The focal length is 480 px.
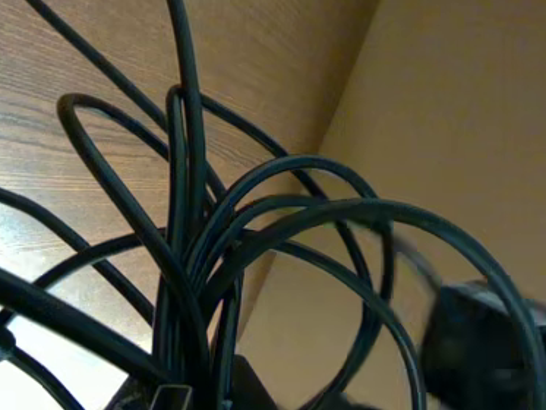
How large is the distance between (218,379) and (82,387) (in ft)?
1.368

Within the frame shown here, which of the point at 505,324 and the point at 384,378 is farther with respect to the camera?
the point at 384,378

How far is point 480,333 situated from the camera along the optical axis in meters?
0.169

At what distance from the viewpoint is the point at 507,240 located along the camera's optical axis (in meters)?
0.754

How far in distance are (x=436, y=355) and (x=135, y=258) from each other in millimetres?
311

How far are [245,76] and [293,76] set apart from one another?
12.7 cm

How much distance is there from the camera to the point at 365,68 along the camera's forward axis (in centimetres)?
81.8

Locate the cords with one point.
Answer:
(176,240)

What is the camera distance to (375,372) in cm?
78.1

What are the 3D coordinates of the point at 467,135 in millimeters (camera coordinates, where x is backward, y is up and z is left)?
(-770, 105, -291)

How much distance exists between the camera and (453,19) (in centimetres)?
77.5

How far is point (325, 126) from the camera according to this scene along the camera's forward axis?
80.6cm

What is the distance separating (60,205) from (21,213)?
3.3 centimetres

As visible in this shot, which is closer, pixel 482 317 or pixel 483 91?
pixel 482 317

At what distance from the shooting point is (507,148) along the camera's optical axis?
0.752 meters

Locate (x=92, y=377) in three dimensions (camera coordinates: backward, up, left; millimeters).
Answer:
(-448, -171, 178)

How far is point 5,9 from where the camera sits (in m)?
0.224
